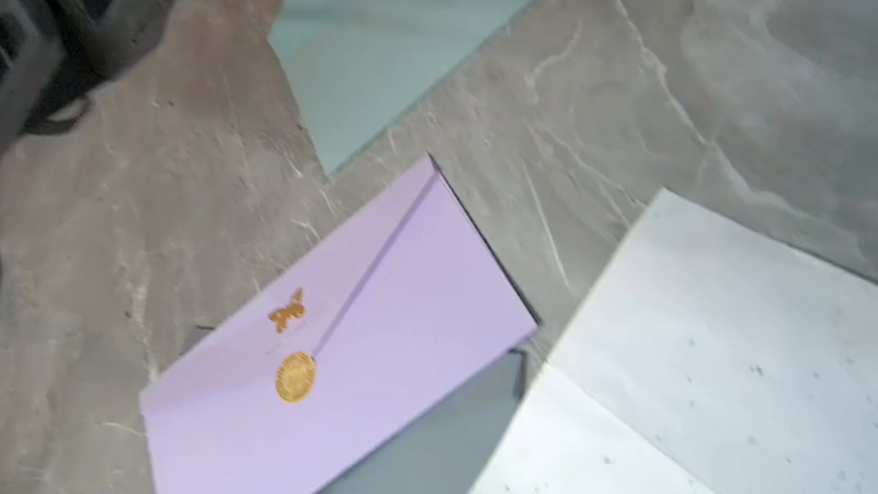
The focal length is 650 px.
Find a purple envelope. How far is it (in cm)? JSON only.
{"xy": [398, 309], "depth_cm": 32.2}
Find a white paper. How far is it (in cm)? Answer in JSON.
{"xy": [750, 397], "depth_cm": 23.0}
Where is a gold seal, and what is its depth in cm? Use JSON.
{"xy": [296, 373], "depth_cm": 33.8}
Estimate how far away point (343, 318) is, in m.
0.34
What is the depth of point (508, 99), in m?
0.34
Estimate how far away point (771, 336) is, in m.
0.23
